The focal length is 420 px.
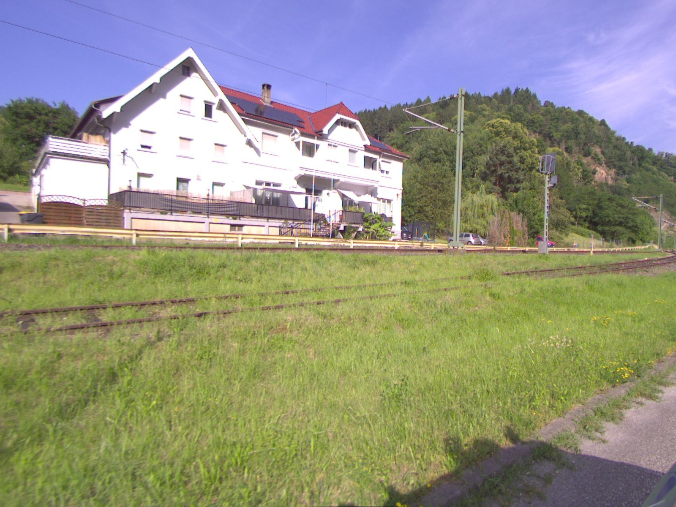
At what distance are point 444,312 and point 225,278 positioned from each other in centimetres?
568

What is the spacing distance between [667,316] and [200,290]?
925 centimetres

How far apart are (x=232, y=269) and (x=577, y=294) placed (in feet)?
28.7

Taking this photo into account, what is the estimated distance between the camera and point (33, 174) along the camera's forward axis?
32.5 m

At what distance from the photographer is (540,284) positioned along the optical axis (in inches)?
414

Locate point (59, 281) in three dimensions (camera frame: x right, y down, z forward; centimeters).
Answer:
(-559, 53, 873)

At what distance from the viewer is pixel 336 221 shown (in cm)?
3657

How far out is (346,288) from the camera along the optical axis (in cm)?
964

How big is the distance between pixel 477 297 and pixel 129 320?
6.28m

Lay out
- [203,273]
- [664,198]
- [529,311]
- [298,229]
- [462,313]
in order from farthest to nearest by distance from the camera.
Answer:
[664,198]
[298,229]
[203,273]
[529,311]
[462,313]

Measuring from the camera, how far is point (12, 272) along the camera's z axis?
8.60 metres

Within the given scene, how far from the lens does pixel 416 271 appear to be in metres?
13.3

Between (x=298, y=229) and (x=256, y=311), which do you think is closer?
(x=256, y=311)

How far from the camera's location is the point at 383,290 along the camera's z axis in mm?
8899

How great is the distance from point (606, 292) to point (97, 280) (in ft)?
42.4

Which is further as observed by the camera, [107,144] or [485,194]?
[485,194]

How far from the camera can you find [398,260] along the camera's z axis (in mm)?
15491

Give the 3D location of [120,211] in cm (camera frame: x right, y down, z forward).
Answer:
(-1176, -221, 2330)

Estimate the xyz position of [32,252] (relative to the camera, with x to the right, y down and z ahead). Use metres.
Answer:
(-6.61, -0.02, 9.41)

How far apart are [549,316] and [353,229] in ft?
75.3

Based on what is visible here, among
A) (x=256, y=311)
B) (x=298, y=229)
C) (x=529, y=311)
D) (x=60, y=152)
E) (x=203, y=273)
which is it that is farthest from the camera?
(x=298, y=229)

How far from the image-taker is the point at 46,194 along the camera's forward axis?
2579cm
